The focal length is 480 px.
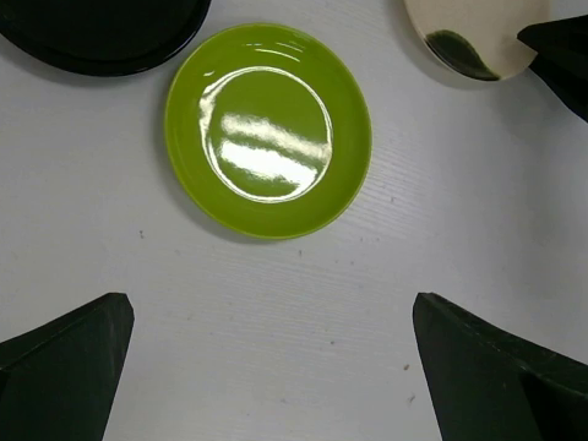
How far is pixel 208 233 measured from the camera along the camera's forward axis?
1.096ft

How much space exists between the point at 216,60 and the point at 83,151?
0.107 m

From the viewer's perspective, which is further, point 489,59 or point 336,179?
point 489,59

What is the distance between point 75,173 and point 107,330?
0.678ft

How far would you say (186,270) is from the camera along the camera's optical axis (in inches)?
12.90

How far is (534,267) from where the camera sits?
43.4 cm

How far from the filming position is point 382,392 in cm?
37.5

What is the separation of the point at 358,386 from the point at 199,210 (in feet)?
0.600

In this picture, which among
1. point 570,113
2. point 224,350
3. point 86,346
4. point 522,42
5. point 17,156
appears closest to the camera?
point 86,346

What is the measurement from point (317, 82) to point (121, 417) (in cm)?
27.2

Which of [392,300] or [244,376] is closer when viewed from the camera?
[244,376]

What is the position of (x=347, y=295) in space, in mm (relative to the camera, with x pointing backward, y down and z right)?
(-368, 58, 41)

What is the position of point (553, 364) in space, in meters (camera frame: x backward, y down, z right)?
(-0.087, 0.027, 0.048)

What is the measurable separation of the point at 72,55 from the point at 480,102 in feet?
1.054

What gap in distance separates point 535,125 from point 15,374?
46.1cm

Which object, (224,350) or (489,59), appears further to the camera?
(489,59)

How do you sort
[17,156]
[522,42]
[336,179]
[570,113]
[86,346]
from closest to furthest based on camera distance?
[86,346]
[17,156]
[336,179]
[522,42]
[570,113]

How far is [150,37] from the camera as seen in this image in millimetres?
315

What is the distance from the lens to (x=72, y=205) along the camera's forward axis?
1.001ft

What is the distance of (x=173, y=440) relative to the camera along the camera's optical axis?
1.044 feet

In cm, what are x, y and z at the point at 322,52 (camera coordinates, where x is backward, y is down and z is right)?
(-35.6, -12.2, 2.1)

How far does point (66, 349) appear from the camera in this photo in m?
0.106

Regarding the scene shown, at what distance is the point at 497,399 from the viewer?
91 millimetres
